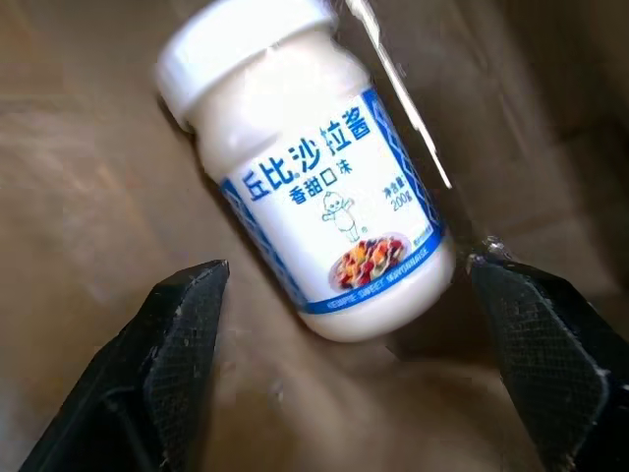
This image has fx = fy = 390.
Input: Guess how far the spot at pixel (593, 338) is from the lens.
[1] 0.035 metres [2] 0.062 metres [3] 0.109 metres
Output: [2]
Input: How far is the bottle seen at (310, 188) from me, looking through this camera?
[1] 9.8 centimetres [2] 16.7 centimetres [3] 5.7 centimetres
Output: [1]
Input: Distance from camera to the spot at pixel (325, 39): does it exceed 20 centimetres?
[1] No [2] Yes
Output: [1]
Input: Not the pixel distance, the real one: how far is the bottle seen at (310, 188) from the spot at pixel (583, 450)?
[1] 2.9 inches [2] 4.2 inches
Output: [1]
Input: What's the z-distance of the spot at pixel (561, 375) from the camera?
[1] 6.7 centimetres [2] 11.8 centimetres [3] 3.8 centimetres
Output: [1]
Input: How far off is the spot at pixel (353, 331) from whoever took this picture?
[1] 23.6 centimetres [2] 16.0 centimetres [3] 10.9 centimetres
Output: [3]
